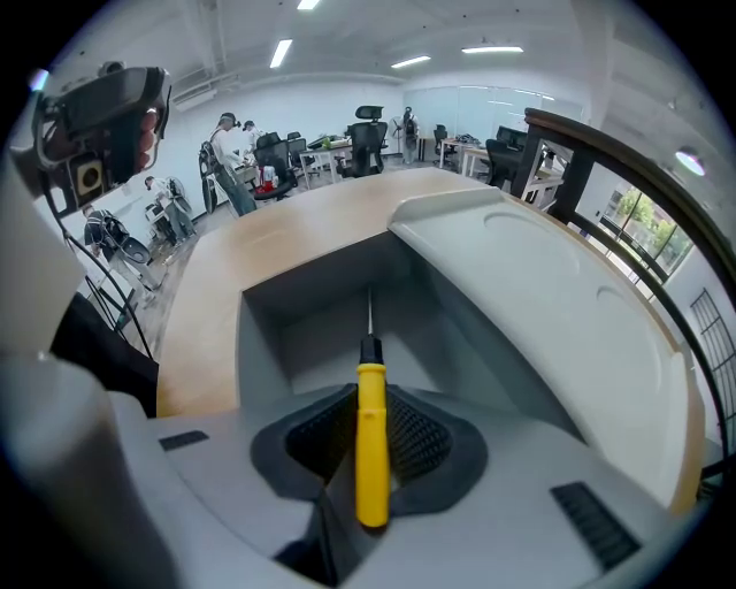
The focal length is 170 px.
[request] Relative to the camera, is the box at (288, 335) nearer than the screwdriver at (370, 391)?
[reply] nope
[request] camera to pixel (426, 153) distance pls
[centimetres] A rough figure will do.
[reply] 388
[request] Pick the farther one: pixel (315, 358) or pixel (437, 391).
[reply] pixel (315, 358)
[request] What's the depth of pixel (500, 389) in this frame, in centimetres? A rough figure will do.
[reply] 10
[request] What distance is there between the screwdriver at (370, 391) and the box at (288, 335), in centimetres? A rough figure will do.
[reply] 9
